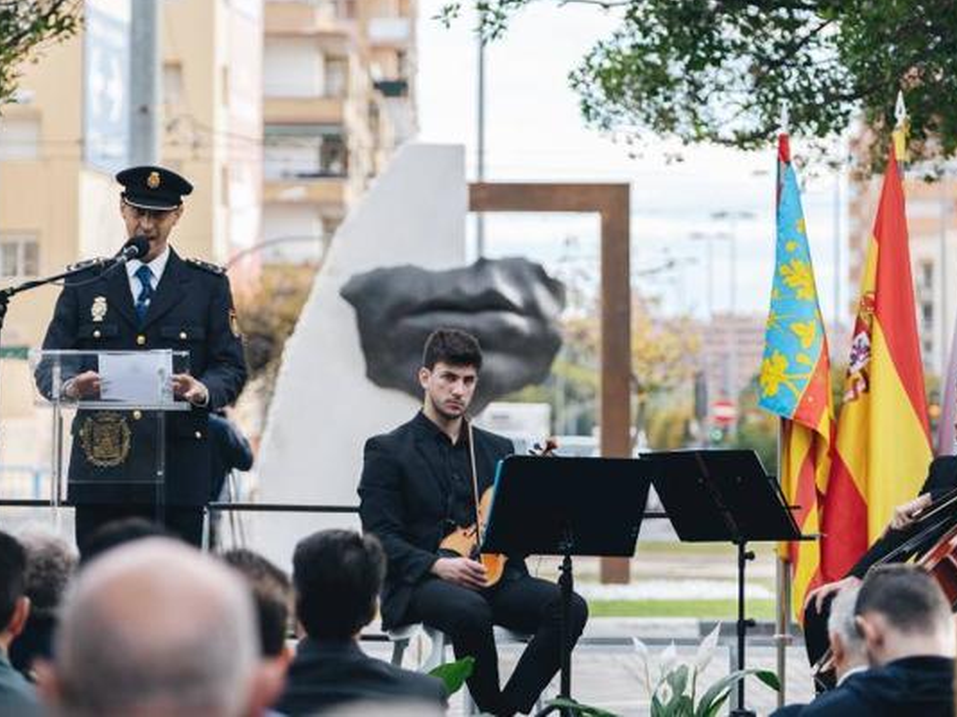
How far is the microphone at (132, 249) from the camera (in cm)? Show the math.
Edge pixels: (116, 253), (148, 253)
Actual size across the view ≈ 11.7 cm
Apparent size = 148 − 116 = 32 px
Focal length ≈ 2910 px
Distance from the camera = focal length × actual size ÷ apparent size = 2910 × 11.7 ÷ 32 = 1064.0 cm
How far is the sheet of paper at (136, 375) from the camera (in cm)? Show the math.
Edge pixels: (98, 375), (173, 375)
Actual size across the view ≈ 26.7 cm
Apparent size = 173 − 98 = 75 px
Distance from the camera = focal length × actual size ÷ apparent size = 2910 × 26.7 ÷ 75 = 1036.0 cm
